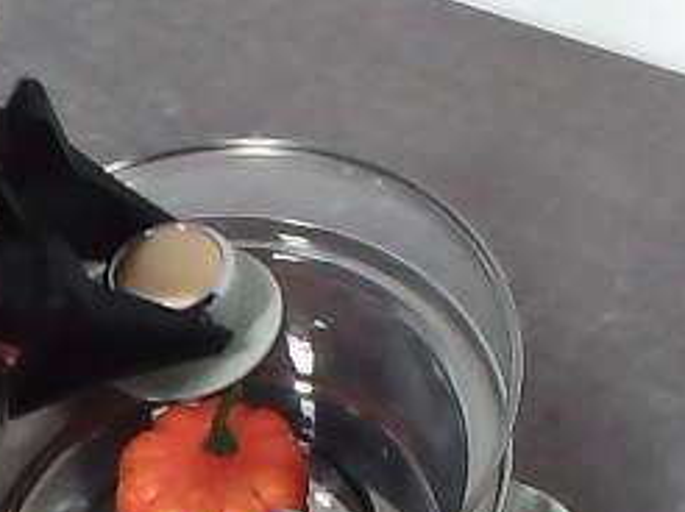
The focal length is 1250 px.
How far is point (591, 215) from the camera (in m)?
0.759
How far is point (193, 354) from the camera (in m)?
0.432
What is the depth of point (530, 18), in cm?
90.0
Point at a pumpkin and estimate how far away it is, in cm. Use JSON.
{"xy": [215, 480], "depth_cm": 48.9}
